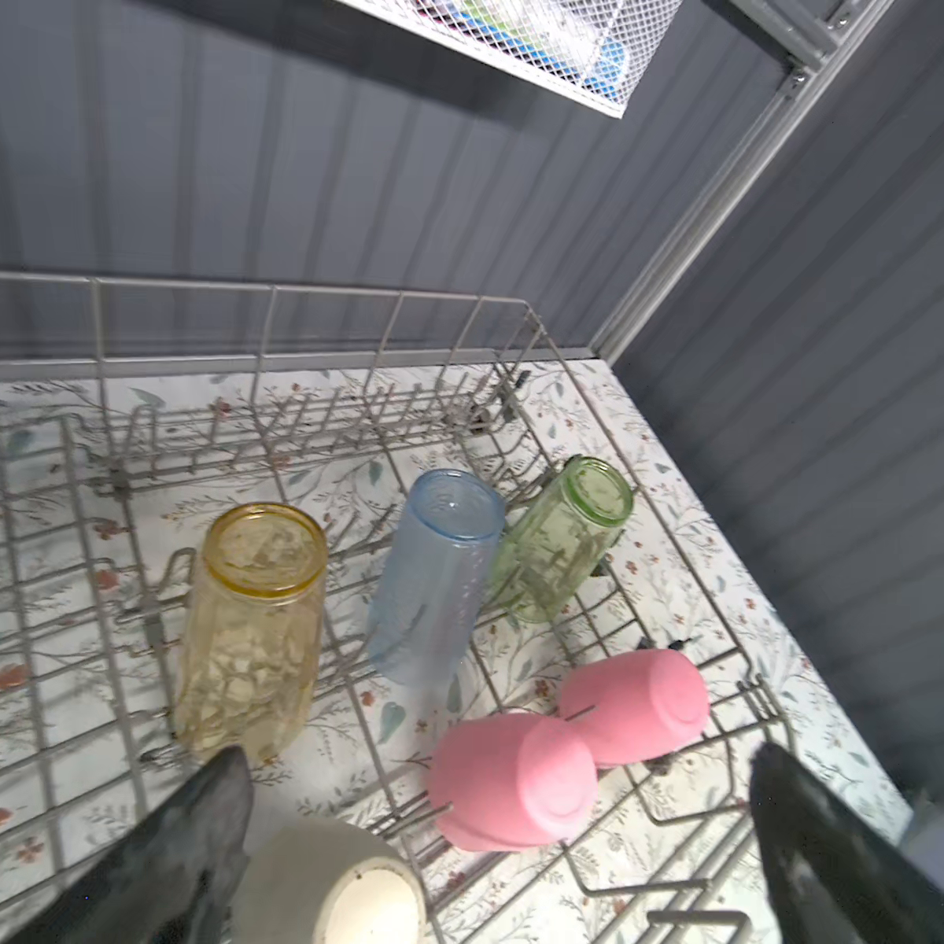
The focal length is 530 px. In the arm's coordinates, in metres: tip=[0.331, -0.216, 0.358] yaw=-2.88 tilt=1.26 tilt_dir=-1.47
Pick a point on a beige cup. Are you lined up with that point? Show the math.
Beige cup: at (328, 886)
Spot straight below the gripper: (278, 907)
Error right in the picture: about 0.015 m
Error up in the picture: about 0.004 m
Picture right, in the arm's axes = (cos(yaw), sin(yaw)) = (cos(-2.88), sin(-2.88)) = (-0.966, -0.259)
Picture up, in the arm's axes = (-sin(yaw), cos(yaw)) = (0.259, -0.966)
Move = error right * picture right + error up * picture up = 0.015 * (-0.966, -0.259) + 0.004 * (0.259, -0.966) = (-0.013, -0.008) m
Target = tip + move = (0.331, -0.216) + (-0.013, -0.008) = (0.318, -0.224) m
Length of the move = sqrt((-0.013)^2 + (-0.008)^2) = 0.015 m
Lined up (within 0.02 m)? 0.015 < 0.02, so yes
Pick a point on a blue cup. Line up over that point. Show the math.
Blue cup: at (433, 584)
Spot straight below the gripper: (278, 907)
Error right in the picture: about 0.050 m
Error up in the picture: about 0.156 m
Picture right, in the arm's axes = (cos(yaw), sin(yaw)) = (cos(-2.88), sin(-2.88)) = (-0.966, -0.259)
Picture up, in the arm's axes = (-sin(yaw), cos(yaw)) = (0.259, -0.966)
Move = error right * picture right + error up * picture up = 0.050 * (-0.966, -0.259) + 0.156 * (0.259, -0.966) = (-0.008, -0.164) m
Target = tip + move = (0.331, -0.216) + (-0.008, -0.164) = (0.323, -0.380) m
Length of the move = sqrt((-0.008)^2 + (-0.164)^2) = 0.164 m
Lined up to begin with (within 0.02 m)? 0.164 >= 0.02, so no
